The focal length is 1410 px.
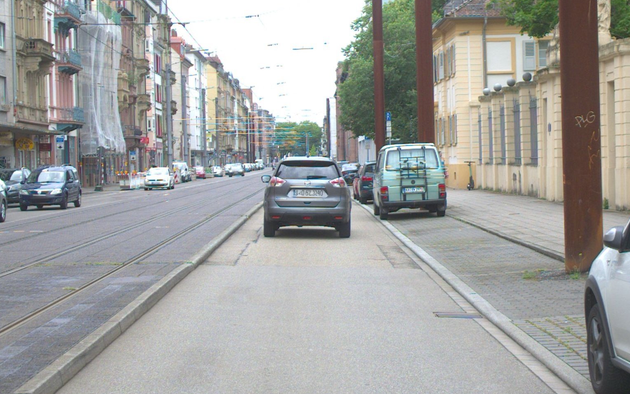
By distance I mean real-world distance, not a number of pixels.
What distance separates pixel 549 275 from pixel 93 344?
9101 mm

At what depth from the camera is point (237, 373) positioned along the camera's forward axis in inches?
414

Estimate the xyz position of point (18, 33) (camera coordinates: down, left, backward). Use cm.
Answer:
(-892, 1629, -7778)

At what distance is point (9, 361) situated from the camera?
33.7 feet

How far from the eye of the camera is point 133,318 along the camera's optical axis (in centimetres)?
1288

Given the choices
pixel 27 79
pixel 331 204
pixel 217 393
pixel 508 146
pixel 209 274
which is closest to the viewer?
pixel 217 393

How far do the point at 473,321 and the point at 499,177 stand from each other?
45457 mm

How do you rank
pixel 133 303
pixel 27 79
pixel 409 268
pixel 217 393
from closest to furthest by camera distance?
pixel 217 393, pixel 133 303, pixel 409 268, pixel 27 79

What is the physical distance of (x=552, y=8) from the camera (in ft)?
148

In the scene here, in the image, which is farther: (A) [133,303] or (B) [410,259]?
(B) [410,259]

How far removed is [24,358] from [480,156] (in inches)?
2133

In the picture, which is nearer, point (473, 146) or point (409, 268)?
point (409, 268)

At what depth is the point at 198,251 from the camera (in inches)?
890

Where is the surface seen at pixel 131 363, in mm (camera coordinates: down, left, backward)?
(1269, 1412, -10883)

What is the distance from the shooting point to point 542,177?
47496mm

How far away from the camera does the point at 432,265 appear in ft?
72.0

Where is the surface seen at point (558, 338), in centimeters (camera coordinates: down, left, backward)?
(126, -219, -1271)

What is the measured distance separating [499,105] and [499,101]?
7.4 inches

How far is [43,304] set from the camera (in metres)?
14.3

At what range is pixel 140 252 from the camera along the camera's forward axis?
22559 mm

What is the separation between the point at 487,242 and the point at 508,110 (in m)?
30.4

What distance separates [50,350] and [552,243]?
1430 centimetres

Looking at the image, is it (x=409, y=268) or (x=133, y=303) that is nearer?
(x=133, y=303)
